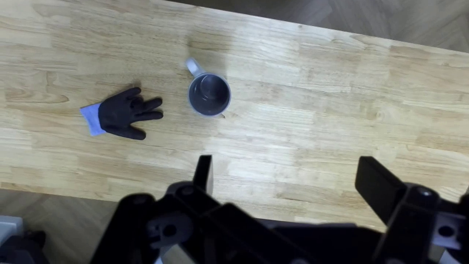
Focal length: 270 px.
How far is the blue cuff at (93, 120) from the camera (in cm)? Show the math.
True size ≈ 7.1 cm
Endpoints: (89, 105), (98, 134)
Size in the image = √((98 − 89)² + (134 − 105)²) = 30 px
Distance = focal length × true size ÷ size in the image = 270 × 7.1 ÷ 30 = 63.9 cm
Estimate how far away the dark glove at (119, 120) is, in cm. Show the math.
True size ≈ 18.8 cm
Endpoints: (91, 132), (161, 103)
Size in the image = √((161 − 91)² + (132 − 103)²) = 76 px
Distance = focal length × true size ÷ size in the image = 270 × 18.8 ÷ 76 = 66.8 cm
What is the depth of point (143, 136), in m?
0.653
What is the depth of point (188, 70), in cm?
62.0
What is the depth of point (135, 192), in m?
0.716
